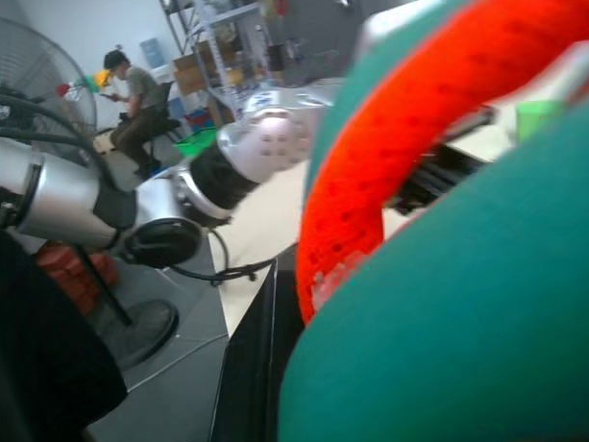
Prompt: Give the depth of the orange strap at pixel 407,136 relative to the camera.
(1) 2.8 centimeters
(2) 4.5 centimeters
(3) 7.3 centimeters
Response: (3) 7.3 centimeters

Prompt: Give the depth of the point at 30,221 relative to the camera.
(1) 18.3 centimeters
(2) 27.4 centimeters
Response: (2) 27.4 centimeters

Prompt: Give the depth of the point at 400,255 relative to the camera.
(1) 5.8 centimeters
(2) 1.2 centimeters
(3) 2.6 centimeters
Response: (1) 5.8 centimeters

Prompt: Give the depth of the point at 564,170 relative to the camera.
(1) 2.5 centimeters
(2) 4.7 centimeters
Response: (2) 4.7 centimeters

